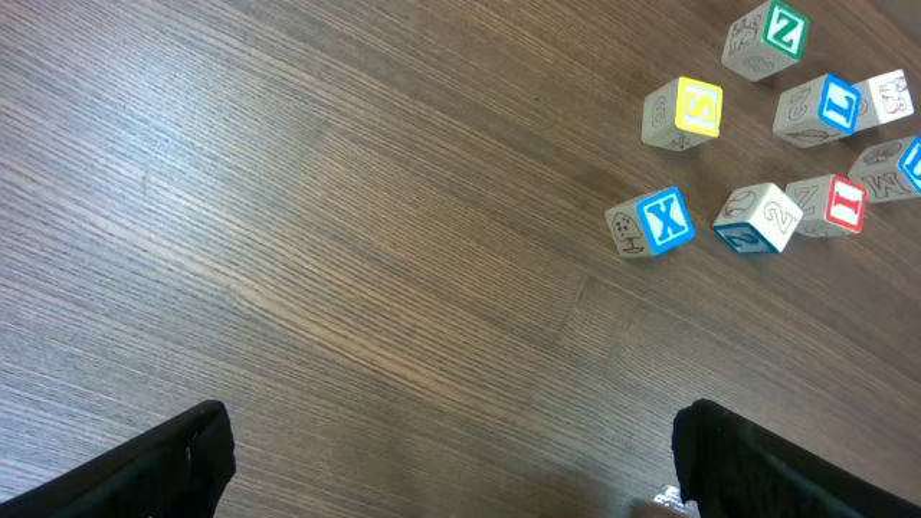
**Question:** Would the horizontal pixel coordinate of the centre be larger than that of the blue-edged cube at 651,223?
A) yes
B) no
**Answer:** B) no

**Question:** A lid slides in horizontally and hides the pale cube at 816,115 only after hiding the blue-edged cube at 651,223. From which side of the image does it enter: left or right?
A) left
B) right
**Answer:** A) left

